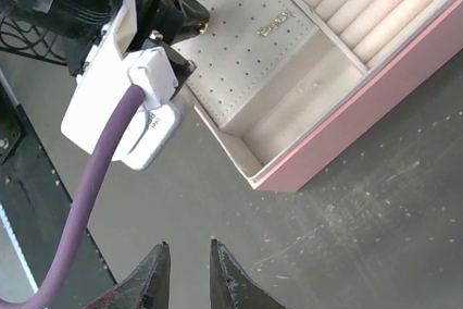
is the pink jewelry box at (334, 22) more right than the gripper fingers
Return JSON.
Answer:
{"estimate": true}
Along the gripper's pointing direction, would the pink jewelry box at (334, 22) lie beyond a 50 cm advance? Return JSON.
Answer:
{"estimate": false}
